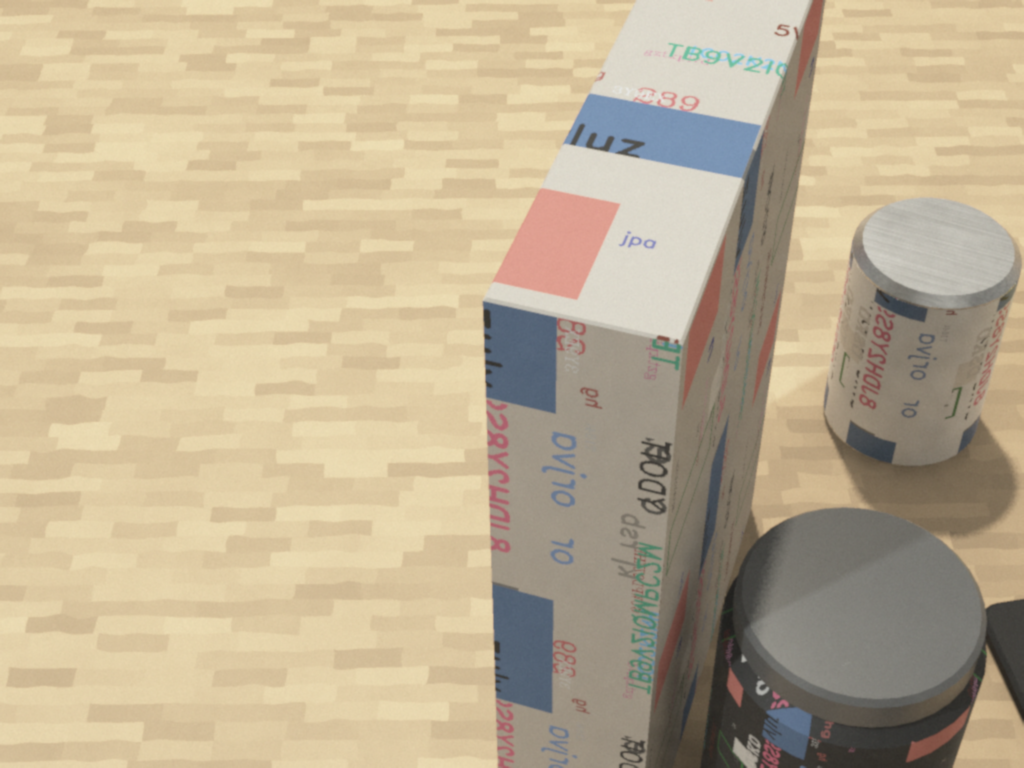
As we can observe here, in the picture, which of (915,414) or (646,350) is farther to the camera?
(915,414)

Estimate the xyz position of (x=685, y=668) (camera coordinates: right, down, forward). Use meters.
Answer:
(0.066, 0.108, 0.618)

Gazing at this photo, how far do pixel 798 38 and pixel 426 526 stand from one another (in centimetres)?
32.5

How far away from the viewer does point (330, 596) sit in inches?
28.51

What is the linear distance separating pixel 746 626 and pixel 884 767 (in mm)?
63

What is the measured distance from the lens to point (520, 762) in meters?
0.580

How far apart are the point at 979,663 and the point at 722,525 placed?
126 millimetres

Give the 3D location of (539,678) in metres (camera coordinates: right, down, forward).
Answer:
(0.009, 0.098, 0.539)

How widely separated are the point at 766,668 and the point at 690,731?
0.161m

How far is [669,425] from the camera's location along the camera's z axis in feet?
1.425

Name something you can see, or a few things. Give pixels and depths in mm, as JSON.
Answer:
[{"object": "can", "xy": [919, 330], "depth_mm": 707}]

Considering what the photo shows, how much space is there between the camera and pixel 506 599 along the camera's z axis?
51.4cm

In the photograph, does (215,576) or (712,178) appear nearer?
(712,178)

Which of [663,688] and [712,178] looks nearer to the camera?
[712,178]

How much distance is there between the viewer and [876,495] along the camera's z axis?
0.762 metres

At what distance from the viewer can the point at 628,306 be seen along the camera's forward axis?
0.421m

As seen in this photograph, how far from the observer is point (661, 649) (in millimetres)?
522

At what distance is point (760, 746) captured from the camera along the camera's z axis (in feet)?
1.781
